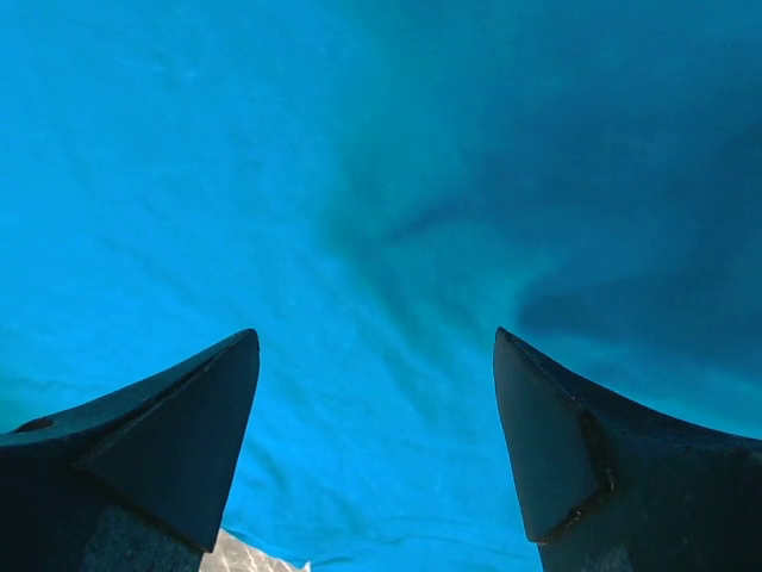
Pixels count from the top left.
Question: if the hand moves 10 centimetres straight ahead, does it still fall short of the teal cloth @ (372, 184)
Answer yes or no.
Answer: no

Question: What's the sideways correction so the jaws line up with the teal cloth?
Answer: left 0.1 centimetres

